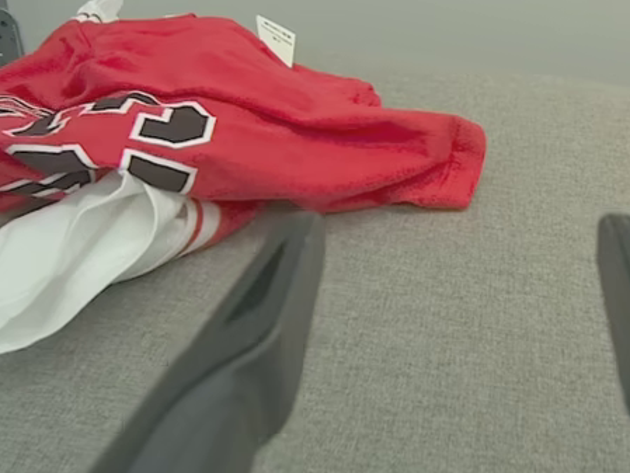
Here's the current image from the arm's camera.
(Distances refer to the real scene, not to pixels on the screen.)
- Can you estimate how far point [629, 277] is from point [90, 40]?
- 0.363 meters.
- How far is point [629, 277] from me, looking through this camera?
- 0.084 meters.
- How far is point [437, 18] from me, looking through this camera?
- 0.793 meters.
- Point [397, 205] to point [110, 354], how far?
- 0.144 meters.
